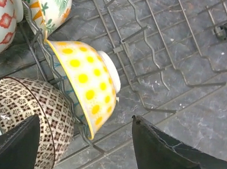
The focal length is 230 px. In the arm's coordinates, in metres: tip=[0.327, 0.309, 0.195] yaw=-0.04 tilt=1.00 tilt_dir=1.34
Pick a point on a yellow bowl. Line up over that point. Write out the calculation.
Yellow bowl: pixel (82, 82)
Going straight down, the gripper lands at: (63, 120)
Error right in the picture: about 0.013 m
Error up in the picture: about 0.035 m
Picture right, in the arm's axes = (cos(yaw), sin(yaw)) = (cos(-0.04), sin(-0.04)) = (0.999, -0.040)
Picture up, in the arm's axes = (-sin(yaw), cos(yaw)) = (0.040, 0.999)
Move = error right * picture right + error up * picture up = 0.013 * (0.999, -0.040) + 0.035 * (0.040, 0.999) = (0.014, 0.034) m
Goal = tip + move = (0.327, 0.309) + (0.014, 0.034) = (0.341, 0.343) m
Length of the move = sqrt(0.014^2 + 0.034^2) = 0.037 m
Lined up before moving (within 0.02 m)? 0.037 >= 0.02, so no
